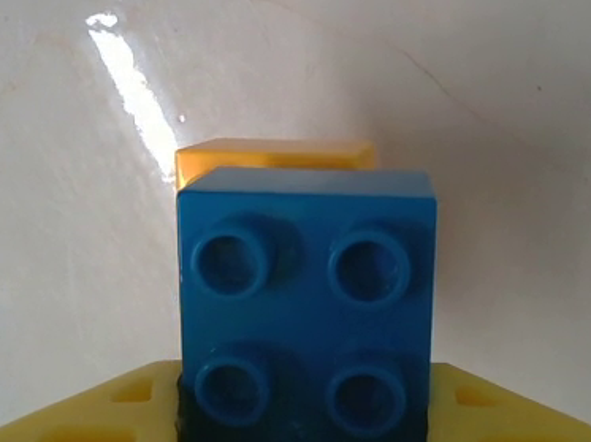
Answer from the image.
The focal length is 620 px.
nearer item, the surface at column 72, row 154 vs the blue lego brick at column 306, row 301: the blue lego brick at column 306, row 301
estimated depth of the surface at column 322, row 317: 7.5 centimeters
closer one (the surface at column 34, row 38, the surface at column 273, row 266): the surface at column 273, row 266
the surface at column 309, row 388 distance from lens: 7.6 centimeters
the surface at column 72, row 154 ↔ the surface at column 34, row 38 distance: 3.4 centimeters
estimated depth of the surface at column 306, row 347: 7.5 centimeters
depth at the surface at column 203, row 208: 7.4 centimeters
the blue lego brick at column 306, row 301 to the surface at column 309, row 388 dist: 1.1 centimeters
